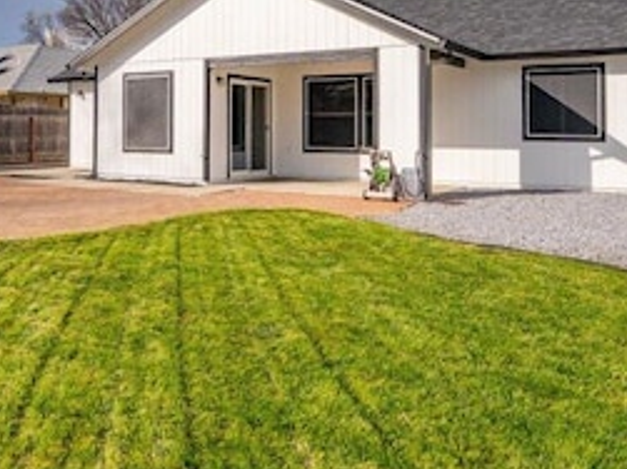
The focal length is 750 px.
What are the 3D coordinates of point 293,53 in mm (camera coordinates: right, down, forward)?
(-407, -3403, 13748)

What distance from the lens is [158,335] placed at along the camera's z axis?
474cm

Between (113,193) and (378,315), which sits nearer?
(378,315)

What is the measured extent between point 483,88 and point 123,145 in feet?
25.0

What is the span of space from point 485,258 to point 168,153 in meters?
9.30

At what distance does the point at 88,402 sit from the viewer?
12.1 feet

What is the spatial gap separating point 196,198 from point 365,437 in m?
9.25

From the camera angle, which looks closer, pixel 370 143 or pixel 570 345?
pixel 570 345

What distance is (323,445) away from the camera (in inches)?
134

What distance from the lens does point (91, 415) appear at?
3.56 meters

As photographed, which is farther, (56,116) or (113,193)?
(56,116)

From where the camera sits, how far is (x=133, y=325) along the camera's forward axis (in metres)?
4.92

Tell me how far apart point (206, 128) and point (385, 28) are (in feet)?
13.6

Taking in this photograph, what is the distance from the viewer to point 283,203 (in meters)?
11.6

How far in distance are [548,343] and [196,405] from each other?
2.33 meters

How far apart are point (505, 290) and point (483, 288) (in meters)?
0.17

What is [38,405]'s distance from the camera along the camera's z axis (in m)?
3.63

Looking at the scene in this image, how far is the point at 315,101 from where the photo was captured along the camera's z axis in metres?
16.0

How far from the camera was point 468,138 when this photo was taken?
48.7 ft

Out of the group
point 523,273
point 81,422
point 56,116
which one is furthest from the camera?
point 56,116

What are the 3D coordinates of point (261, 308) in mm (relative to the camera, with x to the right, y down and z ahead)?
(-397, 516, 5439)

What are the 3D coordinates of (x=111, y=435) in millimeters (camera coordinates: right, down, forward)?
(-920, 894, 3378)

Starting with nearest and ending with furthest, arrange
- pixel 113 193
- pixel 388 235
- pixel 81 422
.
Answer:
pixel 81 422 → pixel 388 235 → pixel 113 193
